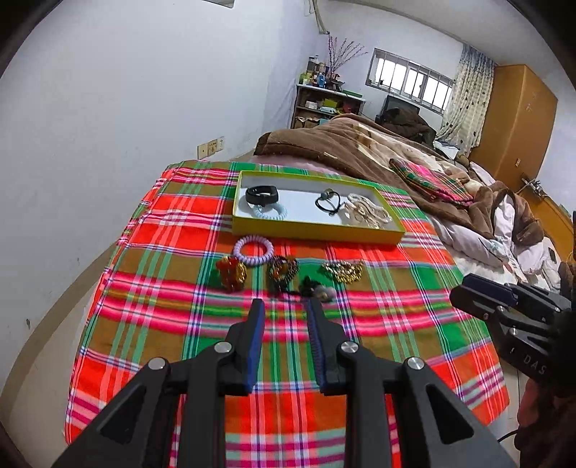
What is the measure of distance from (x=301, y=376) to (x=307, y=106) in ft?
8.267

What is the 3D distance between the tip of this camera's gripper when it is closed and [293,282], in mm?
134

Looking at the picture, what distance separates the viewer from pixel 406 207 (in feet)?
1.509

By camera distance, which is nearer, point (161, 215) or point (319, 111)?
point (161, 215)

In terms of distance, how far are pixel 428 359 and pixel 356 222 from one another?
24.1 cm

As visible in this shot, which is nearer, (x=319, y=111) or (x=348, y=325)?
(x=348, y=325)

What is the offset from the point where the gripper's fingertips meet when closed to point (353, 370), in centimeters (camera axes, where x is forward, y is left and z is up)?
(-6.4, -2.4, -0.8)

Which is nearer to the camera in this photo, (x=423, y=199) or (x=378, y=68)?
(x=423, y=199)

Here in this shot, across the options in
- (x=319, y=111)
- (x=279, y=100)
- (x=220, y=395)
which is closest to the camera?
(x=220, y=395)

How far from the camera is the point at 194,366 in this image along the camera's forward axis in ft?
0.214

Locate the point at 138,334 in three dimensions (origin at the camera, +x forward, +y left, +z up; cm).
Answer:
(17.8, 14.9, -8.9)

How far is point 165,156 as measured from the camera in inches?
35.07

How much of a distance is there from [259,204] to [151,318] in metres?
0.229

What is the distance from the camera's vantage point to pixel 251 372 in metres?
0.072

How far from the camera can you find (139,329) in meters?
0.182

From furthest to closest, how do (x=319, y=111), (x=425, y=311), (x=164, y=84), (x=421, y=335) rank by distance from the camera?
(x=319, y=111) > (x=164, y=84) > (x=425, y=311) > (x=421, y=335)

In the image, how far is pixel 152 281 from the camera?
0.227 m

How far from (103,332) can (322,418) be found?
0.778 ft

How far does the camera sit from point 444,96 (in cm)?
161.7

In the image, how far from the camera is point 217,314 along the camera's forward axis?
21.7 cm

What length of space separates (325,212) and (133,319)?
0.332 meters

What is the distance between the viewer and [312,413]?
0.506ft

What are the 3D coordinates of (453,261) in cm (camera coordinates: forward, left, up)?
(34.5, -33.4, -2.7)

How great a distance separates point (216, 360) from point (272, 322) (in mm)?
157

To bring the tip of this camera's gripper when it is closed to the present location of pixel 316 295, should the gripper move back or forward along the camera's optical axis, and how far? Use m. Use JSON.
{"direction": "forward", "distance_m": 0.106}

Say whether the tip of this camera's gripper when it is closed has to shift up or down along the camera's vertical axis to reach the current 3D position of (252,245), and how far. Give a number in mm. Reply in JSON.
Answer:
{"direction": "up", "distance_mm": 38}

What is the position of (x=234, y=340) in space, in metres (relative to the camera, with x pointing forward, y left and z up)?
(0.084, 0.020, -0.038)
